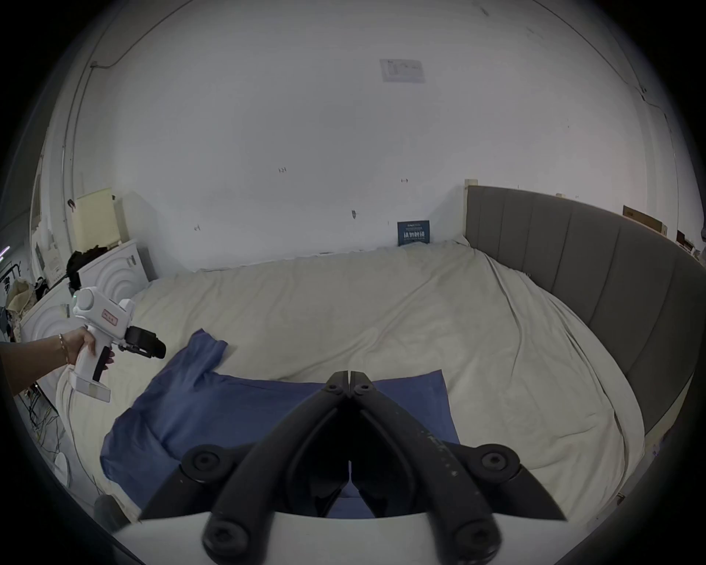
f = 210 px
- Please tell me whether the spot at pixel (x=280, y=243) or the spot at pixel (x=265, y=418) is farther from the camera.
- The spot at pixel (x=280, y=243).
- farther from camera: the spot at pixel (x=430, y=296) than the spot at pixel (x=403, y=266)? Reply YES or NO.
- NO.
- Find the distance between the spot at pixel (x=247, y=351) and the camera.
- 42.7 cm.
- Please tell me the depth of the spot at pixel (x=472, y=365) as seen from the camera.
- 32.9 cm.
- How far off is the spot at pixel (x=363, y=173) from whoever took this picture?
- 94.2 cm.
